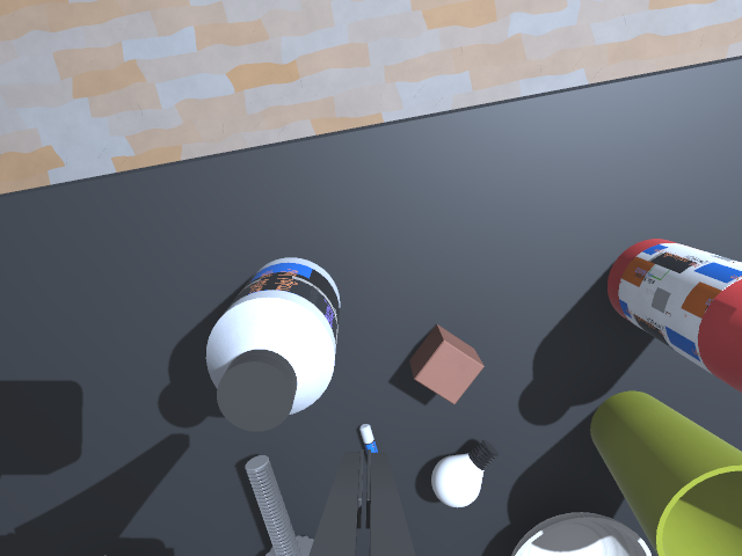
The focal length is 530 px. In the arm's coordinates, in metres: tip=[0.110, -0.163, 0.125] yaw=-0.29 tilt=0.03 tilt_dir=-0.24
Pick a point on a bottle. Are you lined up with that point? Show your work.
Bottle: pixel (275, 344)
Spot straight below the gripper: (359, 271)
Gap right in the picture ≈ -0.036 m
Gap up in the picture ≈ -0.006 m
Picture right, in the arm's axes = (cos(yaw), sin(yaw)) = (cos(-0.29), sin(-0.29)) = (0.958, -0.286)
Picture up, in the arm's axes = (-sin(yaw), cos(yaw)) = (0.286, 0.958)
Move = gap right × picture right + gap up × picture up = -0.036 × (0.958, -0.286) + (-0.006) × (0.286, 0.958) = (-0.036, 0.005) m
Goal = tip + move = (0.110, -0.163) + (-0.036, 0.005) = (0.074, -0.158) m
Distance to move = √((-0.036)² + 0.005²) = 0.036 m
Lined up (within 0.02 m)? 0.036 ≥ 0.02, so no
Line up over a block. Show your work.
Block: pixel (445, 364)
Spot straight below the gripper: (359, 271)
Gap right in the picture ≈ 0.051 m
Gap up in the picture ≈ -0.047 m
Picture right, in the arm's axes = (cos(yaw), sin(yaw)) = (cos(-0.29), sin(-0.29)) = (0.958, -0.286)
Picture up, in the arm's axes = (-sin(yaw), cos(yaw)) = (0.286, 0.958)
Move = gap right × picture right + gap up × picture up = 0.051 × (0.958, -0.286) + (-0.047) × (0.286, 0.958) = (0.035, -0.060) m
Goal = tip + move = (0.110, -0.163) + (0.035, -0.060) = (0.145, -0.223) m
Distance to move = √(0.035² + (-0.060)²) = 0.069 m
Lined up before the move (within 0.02 m)? 0.069 ≥ 0.02, so no
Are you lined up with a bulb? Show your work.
Bulb: pixel (462, 475)
Spot straight below the gripper: (359, 271)
Gap right in the picture ≈ 0.066 m
Gap up in the picture ≈ -0.123 m
Picture right, in the arm's axes = (cos(yaw), sin(yaw)) = (cos(-0.29), sin(-0.29)) = (0.958, -0.286)
Picture up, in the arm's axes = (-sin(yaw), cos(yaw)) = (0.286, 0.958)
Move = gap right × picture right + gap up × picture up = 0.066 × (0.958, -0.286) + (-0.123) × (0.286, 0.958) = (0.028, -0.137) m
Goal = tip + move = (0.110, -0.163) + (0.028, -0.137) = (0.138, -0.300) m
Distance to move = √(0.028² + (-0.137)²) = 0.140 m
Lined up (within 0.02 m)? 0.140 ≥ 0.02, so no
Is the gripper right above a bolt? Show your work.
Bolt: pixel (275, 510)
Spot straight below the gripper: (359, 271)
Gap right in the picture ≈ -0.051 m
Gap up in the picture ≈ -0.151 m
Picture right, in the arm's axes = (cos(yaw), sin(yaw)) = (cos(-0.29), sin(-0.29)) = (0.958, -0.286)
Picture up, in the arm's axes = (-sin(yaw), cos(yaw)) = (0.286, 0.958)
Move = gap right × picture right + gap up × picture up = -0.051 × (0.958, -0.286) + (-0.151) × (0.286, 0.958) = (-0.092, -0.130) m
Goal = tip + move = (0.110, -0.163) + (-0.092, -0.130) = (0.018, -0.293) m
Distance to move = √((-0.092)² + (-0.130)²) = 0.159 m
Lined up (within 0.02 m)? 0.159 ≥ 0.02, so no
